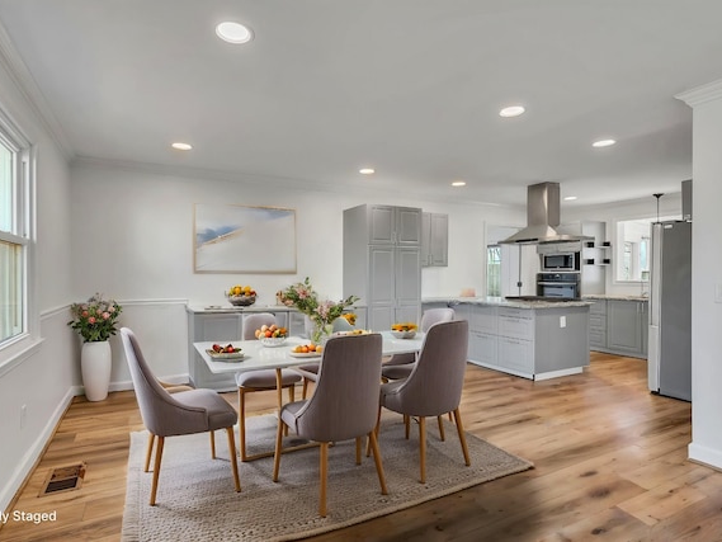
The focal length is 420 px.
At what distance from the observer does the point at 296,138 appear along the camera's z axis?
3707 millimetres

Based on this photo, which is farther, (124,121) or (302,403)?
(124,121)

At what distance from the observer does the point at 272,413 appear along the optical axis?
150 inches

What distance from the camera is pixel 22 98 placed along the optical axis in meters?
2.59

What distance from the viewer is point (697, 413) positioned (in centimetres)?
288

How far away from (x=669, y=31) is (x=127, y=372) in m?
5.23

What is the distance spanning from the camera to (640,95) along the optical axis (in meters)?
2.86

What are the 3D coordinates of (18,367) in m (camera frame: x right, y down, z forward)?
(-2.02, 0.57, 2.43)

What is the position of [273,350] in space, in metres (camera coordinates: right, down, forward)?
(-0.57, 0.52, 2.74)

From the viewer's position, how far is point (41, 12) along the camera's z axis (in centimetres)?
187

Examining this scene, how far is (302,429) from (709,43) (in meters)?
2.88

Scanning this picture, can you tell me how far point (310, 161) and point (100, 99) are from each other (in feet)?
6.77

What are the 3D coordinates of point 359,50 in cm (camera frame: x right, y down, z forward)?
(-1, -116, 223)

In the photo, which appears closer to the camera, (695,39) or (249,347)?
(695,39)

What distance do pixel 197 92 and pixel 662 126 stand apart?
354 cm

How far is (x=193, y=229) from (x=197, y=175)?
0.61 meters

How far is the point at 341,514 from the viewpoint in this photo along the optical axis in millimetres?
2158

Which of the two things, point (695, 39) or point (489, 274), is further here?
point (489, 274)

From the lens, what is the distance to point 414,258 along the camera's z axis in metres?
5.57

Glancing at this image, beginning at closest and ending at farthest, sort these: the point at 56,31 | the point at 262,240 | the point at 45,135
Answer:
the point at 56,31, the point at 45,135, the point at 262,240

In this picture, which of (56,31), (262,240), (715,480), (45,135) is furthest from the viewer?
(262,240)

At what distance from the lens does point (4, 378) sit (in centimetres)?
219

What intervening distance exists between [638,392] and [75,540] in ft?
16.2
